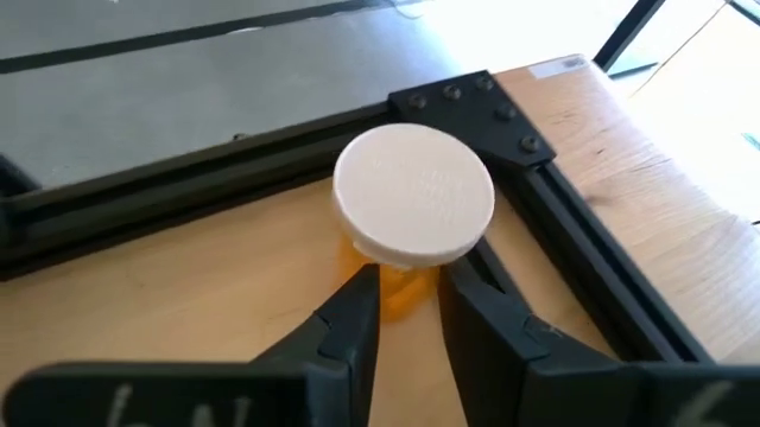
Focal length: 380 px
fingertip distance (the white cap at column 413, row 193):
2.4 cm.
